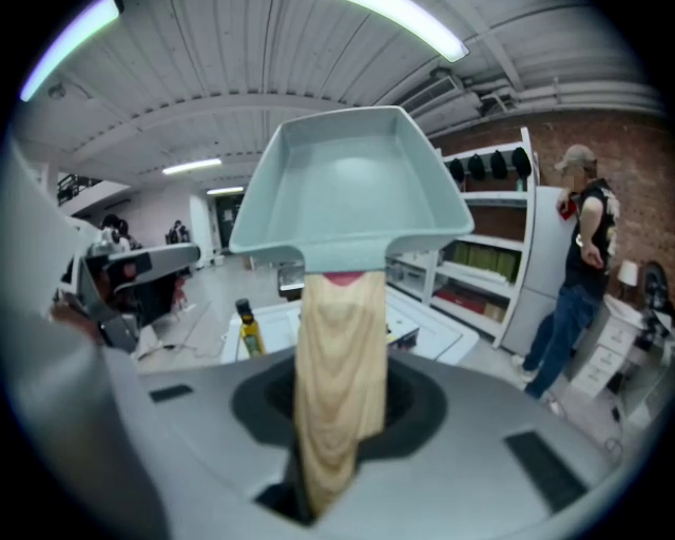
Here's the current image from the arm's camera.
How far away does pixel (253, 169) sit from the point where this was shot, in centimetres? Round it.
397 cm.

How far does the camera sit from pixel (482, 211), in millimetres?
1528 mm.

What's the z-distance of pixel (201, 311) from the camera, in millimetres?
1899 mm.

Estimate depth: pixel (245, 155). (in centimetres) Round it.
289 cm.

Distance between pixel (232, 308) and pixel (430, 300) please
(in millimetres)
2838 mm.

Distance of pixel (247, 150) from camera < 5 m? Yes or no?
Yes.

